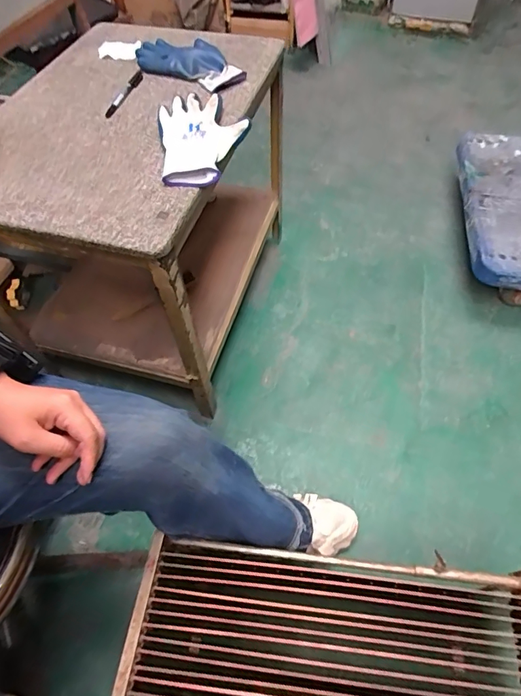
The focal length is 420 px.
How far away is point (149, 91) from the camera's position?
2.482ft

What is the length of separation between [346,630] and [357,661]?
0.03 m

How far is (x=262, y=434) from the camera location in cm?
95.8

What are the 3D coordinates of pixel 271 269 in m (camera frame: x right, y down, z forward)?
(0.031, -0.227, 1.222)

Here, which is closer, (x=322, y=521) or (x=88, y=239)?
(x=88, y=239)

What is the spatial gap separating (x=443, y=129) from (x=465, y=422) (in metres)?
1.22

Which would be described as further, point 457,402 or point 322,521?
point 457,402

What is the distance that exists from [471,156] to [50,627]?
152.4 cm

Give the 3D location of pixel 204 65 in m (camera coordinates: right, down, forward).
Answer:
(-0.101, -0.510, 0.766)

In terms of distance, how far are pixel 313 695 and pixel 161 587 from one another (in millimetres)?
226

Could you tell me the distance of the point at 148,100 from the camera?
2.423 feet

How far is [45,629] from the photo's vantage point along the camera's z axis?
0.74m

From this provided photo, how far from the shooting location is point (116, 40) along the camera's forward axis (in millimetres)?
829

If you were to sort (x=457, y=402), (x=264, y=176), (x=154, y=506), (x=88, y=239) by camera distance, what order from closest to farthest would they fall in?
(x=154, y=506) → (x=88, y=239) → (x=457, y=402) → (x=264, y=176)

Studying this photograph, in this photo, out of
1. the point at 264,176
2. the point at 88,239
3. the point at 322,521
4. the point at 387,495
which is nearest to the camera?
the point at 88,239

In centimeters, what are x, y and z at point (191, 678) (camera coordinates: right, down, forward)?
(-8.4, 40.2, 51.7)

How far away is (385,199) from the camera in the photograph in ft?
4.36

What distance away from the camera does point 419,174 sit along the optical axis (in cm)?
137.4

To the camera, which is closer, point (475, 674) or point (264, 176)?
point (475, 674)

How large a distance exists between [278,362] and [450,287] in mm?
523

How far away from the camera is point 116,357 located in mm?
879

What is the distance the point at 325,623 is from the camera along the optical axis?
539 millimetres

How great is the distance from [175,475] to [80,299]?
1.948 ft
